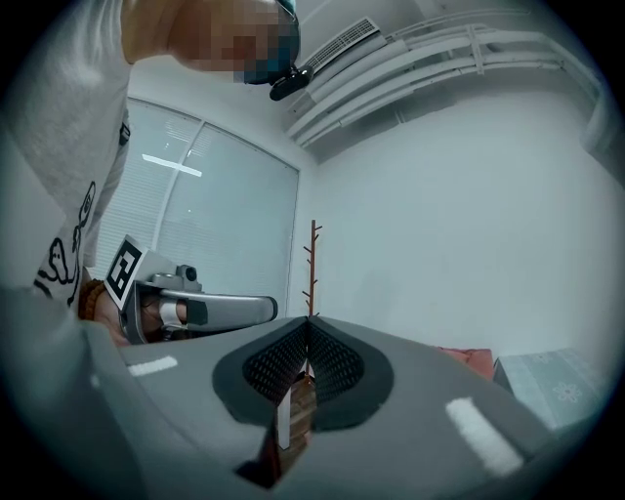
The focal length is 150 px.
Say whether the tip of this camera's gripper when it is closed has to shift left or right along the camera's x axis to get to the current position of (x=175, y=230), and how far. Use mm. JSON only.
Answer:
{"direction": "left", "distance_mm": 927}

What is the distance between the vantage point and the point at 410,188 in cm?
101.2

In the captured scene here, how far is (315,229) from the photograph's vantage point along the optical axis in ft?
5.107

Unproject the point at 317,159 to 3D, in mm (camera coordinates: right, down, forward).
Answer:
(106, -1230, 1886)

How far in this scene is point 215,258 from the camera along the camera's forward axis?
1.002 meters

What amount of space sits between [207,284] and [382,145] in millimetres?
1996

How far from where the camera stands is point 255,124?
1.258 metres

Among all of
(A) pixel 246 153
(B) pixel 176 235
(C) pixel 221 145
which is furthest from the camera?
(A) pixel 246 153

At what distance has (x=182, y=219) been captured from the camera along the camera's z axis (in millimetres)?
848

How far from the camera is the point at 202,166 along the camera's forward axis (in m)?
0.940

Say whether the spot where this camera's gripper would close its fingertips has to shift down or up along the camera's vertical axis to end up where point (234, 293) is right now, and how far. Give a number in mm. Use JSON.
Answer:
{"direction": "down", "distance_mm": 313}

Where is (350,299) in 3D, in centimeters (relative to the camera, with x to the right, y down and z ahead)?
(35.6, 46.2, 126.0)

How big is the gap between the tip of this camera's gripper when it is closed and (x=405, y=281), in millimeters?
1119

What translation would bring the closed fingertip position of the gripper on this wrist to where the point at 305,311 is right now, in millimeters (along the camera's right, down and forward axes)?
(-49, 645, 1447)

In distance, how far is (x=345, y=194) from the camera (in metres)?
1.488

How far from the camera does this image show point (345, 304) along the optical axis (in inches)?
50.57

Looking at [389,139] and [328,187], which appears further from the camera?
[328,187]

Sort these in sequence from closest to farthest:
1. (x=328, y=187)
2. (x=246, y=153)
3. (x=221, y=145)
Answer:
(x=221, y=145) → (x=246, y=153) → (x=328, y=187)

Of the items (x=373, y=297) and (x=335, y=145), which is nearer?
(x=373, y=297)

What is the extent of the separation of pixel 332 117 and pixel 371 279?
164.8 cm

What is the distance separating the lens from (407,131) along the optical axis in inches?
40.84

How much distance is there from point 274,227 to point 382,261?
1002 millimetres

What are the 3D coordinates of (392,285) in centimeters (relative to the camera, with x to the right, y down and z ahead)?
(62.3, 28.9, 102.5)

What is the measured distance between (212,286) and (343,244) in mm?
1184

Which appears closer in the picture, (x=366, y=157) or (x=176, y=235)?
(x=176, y=235)

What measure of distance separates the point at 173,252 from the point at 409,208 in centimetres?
175.5

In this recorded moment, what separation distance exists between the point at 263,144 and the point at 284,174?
0.397 meters
